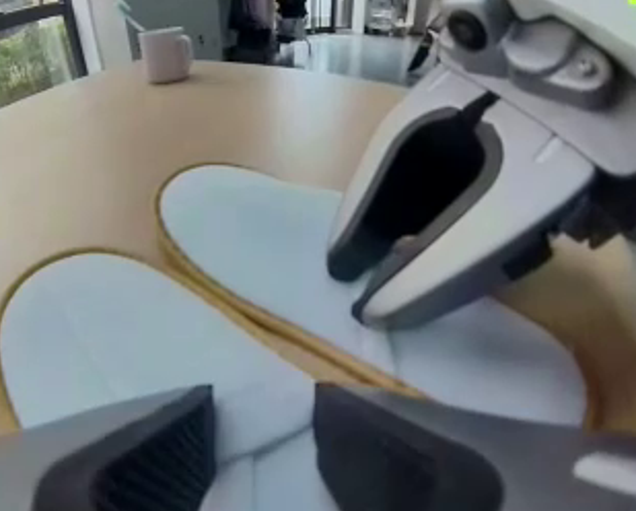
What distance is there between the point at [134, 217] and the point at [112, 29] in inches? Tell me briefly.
Approximately 86.6 in.
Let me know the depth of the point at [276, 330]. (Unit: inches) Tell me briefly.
Somewhere near 5.3 in.
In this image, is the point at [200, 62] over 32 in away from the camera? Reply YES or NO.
NO.
